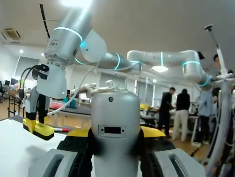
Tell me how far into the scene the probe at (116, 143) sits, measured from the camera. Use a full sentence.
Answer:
The probe at (116, 143) lies at roughly 0.08 m from the camera.
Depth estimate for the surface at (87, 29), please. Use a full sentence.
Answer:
The z-distance from the camera to the surface at (87, 29) is 0.25 m.
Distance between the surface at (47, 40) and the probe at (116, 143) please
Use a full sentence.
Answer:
The 3D distance between the surface at (47, 40) and the probe at (116, 143) comes to 3.87 m.
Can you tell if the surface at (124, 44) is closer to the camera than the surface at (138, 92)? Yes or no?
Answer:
Yes.
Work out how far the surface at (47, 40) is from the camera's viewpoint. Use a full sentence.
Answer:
In this image, the depth of the surface at (47, 40) is roughly 2.52 m.
